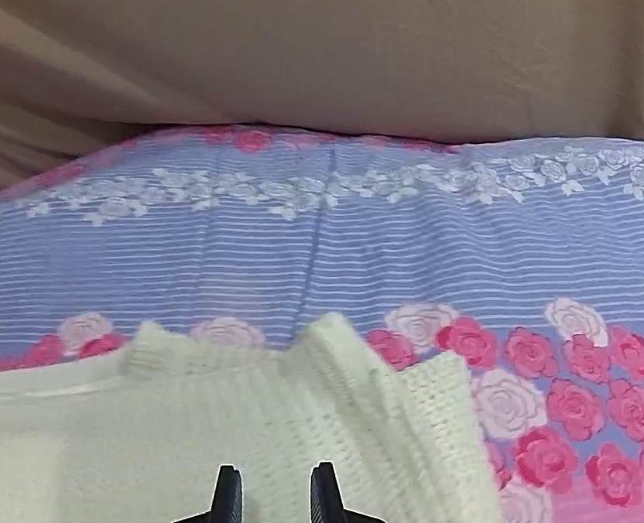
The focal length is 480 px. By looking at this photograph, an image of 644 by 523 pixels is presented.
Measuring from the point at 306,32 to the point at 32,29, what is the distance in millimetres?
242

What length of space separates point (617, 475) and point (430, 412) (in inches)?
4.02

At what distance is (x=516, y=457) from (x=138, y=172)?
0.350 metres

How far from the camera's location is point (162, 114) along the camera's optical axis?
434 millimetres

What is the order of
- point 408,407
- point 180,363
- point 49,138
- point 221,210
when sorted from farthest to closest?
1. point 49,138
2. point 221,210
3. point 180,363
4. point 408,407

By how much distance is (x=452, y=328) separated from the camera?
0.796 feet

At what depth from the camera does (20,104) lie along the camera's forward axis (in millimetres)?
421

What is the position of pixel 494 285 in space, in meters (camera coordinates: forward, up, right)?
(0.267, -0.011, 0.100)

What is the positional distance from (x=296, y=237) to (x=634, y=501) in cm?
25.3

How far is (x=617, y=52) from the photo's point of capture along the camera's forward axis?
37.4 centimetres

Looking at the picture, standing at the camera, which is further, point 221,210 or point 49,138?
point 49,138

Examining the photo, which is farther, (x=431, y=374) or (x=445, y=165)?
(x=445, y=165)

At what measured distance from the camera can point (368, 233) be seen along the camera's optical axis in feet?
1.041

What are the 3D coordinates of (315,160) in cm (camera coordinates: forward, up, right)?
(40.6, 8.7, -0.5)

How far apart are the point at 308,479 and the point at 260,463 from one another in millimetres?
19

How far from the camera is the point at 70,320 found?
27.2 centimetres

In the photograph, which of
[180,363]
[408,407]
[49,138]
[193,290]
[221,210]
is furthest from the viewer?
[49,138]

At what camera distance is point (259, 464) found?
0.156 meters

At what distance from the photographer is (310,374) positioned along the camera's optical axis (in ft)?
0.626

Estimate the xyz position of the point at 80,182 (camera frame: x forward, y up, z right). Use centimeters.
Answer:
(37.2, 7.6, -20.3)

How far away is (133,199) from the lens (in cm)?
35.5

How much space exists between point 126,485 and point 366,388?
0.097 metres

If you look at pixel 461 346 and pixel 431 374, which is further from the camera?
pixel 461 346
